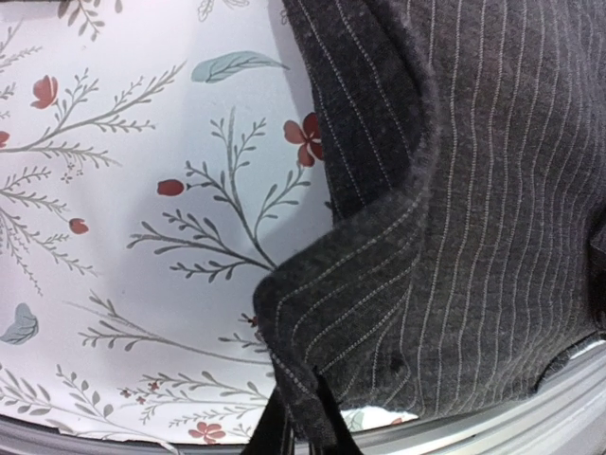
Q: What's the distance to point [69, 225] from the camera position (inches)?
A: 3.6 in
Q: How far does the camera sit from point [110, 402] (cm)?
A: 10.4 cm
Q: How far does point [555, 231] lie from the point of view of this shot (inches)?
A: 5.7 in
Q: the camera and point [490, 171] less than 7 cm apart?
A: no
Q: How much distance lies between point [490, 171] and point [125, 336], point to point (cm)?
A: 16.3 cm
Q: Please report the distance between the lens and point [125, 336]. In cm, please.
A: 10.3 cm
